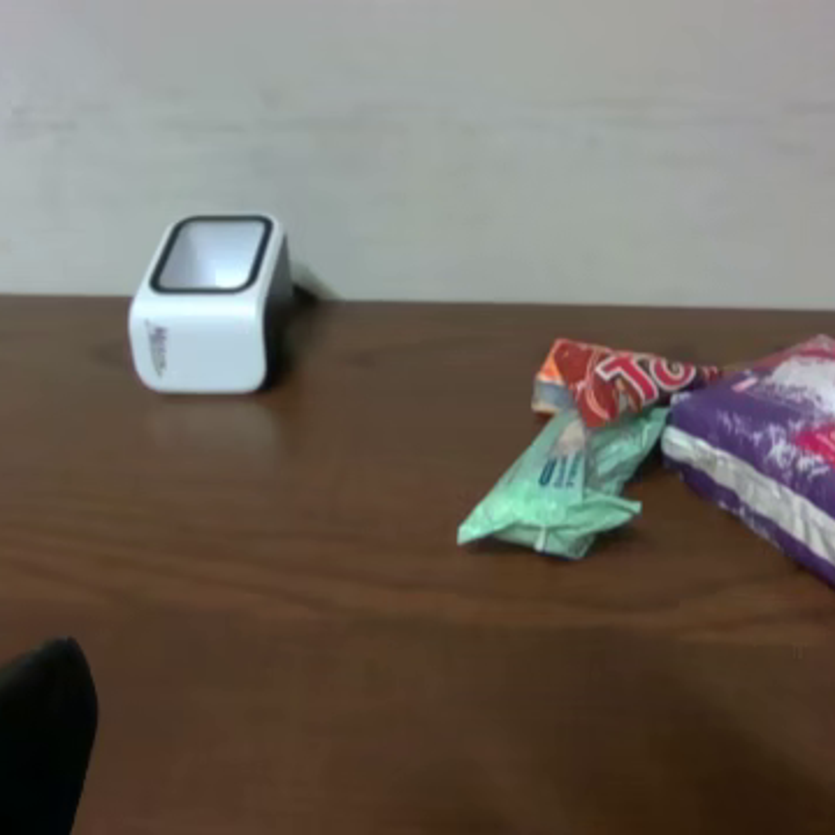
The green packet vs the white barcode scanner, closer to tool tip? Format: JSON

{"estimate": "green packet"}

